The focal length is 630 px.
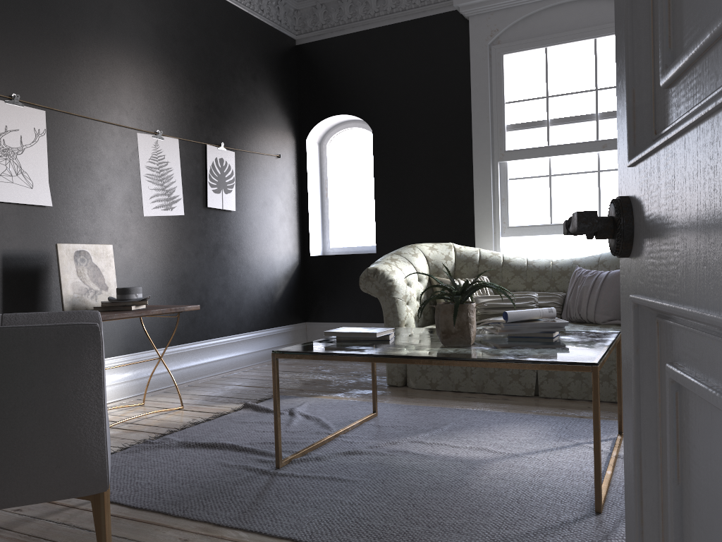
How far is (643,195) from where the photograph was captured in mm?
712

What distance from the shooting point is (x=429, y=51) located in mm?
6368

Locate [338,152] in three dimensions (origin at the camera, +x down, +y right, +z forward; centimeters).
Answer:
(-153, -26, 726)

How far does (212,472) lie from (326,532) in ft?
2.98

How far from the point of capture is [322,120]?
6.95 m

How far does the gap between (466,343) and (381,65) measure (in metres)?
4.53

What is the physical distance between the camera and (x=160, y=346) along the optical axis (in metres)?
5.14

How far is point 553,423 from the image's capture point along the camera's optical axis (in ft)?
11.8

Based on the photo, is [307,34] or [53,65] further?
[307,34]

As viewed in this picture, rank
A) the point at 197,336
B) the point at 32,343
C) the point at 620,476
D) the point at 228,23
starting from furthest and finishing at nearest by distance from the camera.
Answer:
the point at 228,23, the point at 197,336, the point at 620,476, the point at 32,343

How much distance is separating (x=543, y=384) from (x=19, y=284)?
3.55m

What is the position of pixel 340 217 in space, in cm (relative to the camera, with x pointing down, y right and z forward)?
(-77, -24, 729)

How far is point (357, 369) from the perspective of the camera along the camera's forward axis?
5.75 m

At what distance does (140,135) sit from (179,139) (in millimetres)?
443

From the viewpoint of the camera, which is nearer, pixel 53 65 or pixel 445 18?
pixel 53 65

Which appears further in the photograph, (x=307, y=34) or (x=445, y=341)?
(x=307, y=34)

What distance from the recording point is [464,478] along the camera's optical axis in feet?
8.99

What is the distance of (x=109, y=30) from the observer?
4.72 metres

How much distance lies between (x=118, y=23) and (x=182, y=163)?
1174mm

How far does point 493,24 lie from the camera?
5.93 m

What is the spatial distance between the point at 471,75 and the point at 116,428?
4.45m

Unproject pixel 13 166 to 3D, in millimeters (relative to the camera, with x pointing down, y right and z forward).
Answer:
(-749, -2231, 4017)

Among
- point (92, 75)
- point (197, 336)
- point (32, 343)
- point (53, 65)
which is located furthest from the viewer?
point (197, 336)
